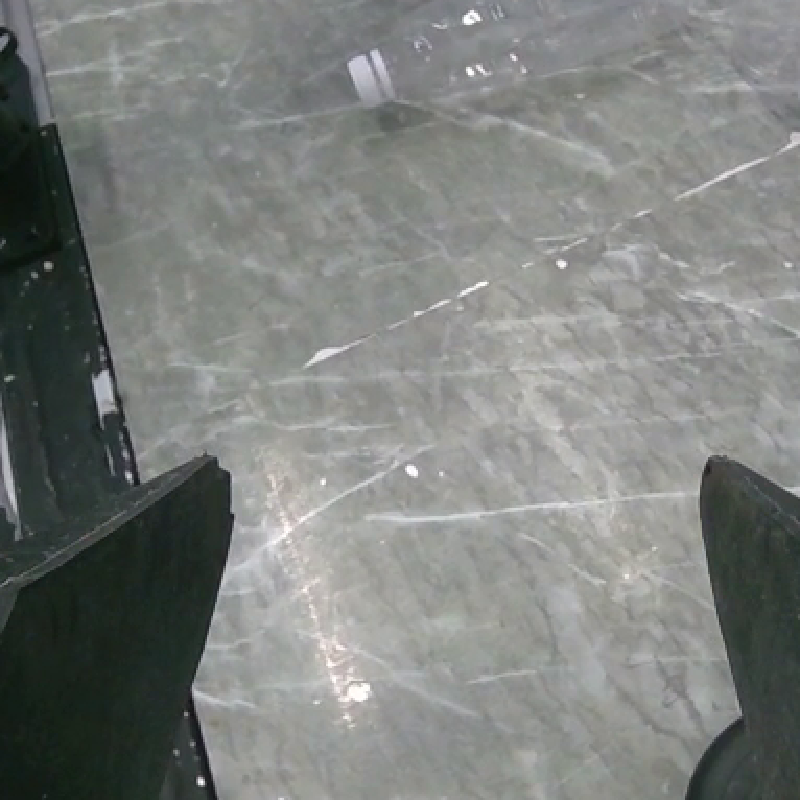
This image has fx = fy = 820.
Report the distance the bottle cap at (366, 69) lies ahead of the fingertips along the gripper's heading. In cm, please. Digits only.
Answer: 37.1
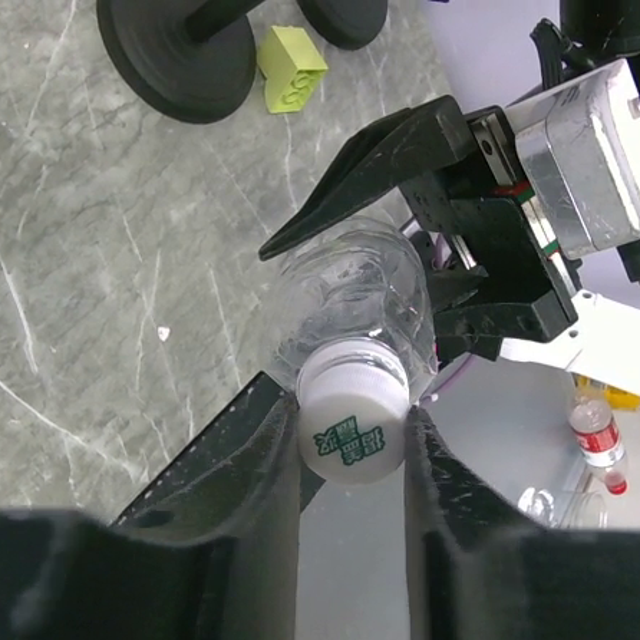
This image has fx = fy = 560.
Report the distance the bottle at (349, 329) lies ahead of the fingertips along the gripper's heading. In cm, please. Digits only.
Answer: 3.1
